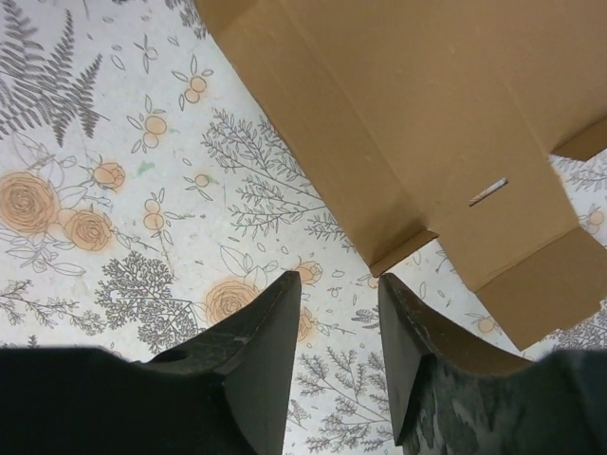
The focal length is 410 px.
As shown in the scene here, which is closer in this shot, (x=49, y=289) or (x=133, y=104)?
(x=133, y=104)

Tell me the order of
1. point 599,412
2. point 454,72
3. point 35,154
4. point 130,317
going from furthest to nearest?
1. point 130,317
2. point 35,154
3. point 454,72
4. point 599,412

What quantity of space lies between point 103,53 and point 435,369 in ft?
0.879

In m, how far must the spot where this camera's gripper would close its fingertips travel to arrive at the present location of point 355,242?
0.127

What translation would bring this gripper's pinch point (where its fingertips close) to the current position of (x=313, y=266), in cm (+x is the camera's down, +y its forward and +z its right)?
(0.7, 13.0, -0.6)

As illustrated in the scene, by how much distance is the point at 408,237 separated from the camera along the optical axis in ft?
0.890

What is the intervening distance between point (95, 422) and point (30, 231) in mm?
292

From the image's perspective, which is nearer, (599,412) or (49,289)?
(599,412)

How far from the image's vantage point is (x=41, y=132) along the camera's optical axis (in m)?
0.266

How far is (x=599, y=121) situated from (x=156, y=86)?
283 mm

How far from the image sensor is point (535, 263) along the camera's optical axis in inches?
10.46

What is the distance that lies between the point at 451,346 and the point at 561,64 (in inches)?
9.78

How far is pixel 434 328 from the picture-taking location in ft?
0.297

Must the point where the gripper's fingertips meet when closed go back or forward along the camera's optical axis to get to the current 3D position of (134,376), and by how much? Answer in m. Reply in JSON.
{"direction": "back", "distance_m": 0.108}

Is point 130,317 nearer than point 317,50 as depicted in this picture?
No

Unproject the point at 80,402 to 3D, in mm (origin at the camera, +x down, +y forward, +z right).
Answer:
(14, 33, -17)

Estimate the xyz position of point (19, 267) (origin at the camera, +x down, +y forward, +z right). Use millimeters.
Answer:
(27, 285, -186)

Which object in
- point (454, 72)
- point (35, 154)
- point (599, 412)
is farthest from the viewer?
point (35, 154)

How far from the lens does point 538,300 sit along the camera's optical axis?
0.812 ft

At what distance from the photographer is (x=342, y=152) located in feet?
0.855

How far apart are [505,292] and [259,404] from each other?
0.766ft

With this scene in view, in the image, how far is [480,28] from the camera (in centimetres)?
24.2

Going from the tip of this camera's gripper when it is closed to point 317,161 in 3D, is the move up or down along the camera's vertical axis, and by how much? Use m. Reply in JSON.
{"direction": "up", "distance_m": 0.062}

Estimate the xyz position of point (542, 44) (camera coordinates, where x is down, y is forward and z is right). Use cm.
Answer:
(-11.5, 24.3, 15.0)

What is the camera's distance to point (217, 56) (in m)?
0.253

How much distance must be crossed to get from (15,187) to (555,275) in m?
0.350

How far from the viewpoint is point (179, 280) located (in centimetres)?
28.4
